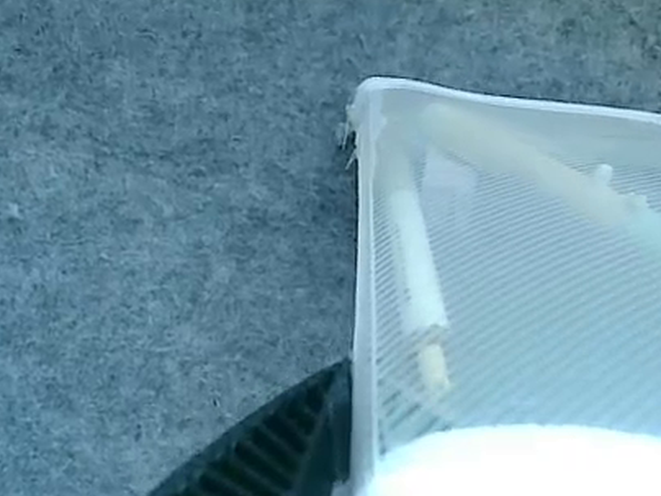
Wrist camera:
[INFO] shallower of the spot at pixel [20, 121] and the spot at pixel [553, 251]: spot at pixel [553, 251]
[INFO] the spot at pixel [337, 90] depth from viewpoint (millimeters): 276
[INFO] distance from camera to the spot at pixel [328, 177] (millimeters): 272
[INFO] the spot at pixel [195, 166] depth estimate (millimeters): 276
[INFO] distance camera to the spot at pixel [213, 231] (millimeters): 273
[INFO] the spot at pixel [123, 282] z distance from camera (millimeters): 272
